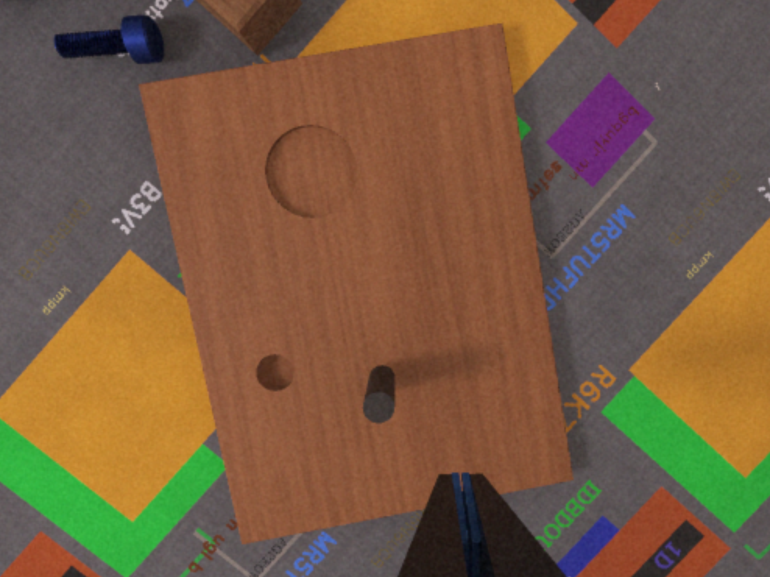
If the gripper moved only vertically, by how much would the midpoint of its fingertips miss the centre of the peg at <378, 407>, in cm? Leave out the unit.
2.5
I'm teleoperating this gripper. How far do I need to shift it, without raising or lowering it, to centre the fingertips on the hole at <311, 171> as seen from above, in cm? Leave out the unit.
10.0
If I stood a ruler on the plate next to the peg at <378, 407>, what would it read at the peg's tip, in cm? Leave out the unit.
3.4
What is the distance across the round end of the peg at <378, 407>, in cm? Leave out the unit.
1.0
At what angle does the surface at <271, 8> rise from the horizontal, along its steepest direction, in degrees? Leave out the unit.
90
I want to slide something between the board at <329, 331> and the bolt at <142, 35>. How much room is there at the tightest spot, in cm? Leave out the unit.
0.7
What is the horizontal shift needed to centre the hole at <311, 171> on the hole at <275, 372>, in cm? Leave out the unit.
7.5
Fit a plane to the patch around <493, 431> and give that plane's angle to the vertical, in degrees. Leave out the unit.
90
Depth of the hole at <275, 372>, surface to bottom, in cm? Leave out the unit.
0.6
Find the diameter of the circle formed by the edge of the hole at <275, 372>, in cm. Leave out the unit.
1.4
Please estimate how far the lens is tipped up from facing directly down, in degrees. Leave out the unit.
6
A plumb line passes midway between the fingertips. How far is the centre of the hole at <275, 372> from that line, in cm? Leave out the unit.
6.3
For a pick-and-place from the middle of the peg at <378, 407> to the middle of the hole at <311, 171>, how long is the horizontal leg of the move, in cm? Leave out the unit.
8.0
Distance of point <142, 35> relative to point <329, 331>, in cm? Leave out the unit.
11.8
